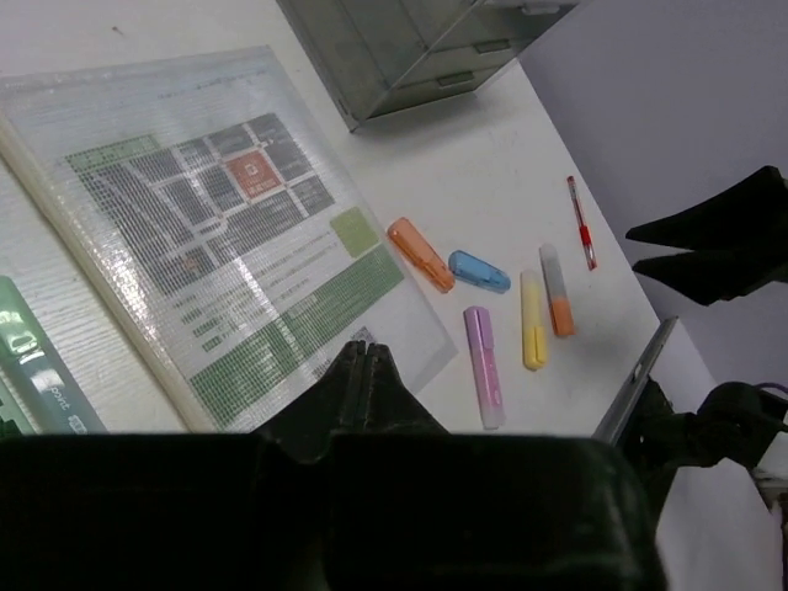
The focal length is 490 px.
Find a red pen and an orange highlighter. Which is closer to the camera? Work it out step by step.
Red pen: pixel (570, 179), depth ≈ 72.1 cm
Orange highlighter: pixel (403, 234), depth ≈ 45.0 cm
Compare the depths: 45.0 < 72.1
Closer to the camera: orange highlighter
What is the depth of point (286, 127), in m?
0.419
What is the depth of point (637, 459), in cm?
58.1
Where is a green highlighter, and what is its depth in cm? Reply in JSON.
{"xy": [44, 384], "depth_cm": 25.0}
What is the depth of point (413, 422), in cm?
8.4
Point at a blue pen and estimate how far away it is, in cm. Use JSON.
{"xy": [469, 270], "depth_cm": 49.4}
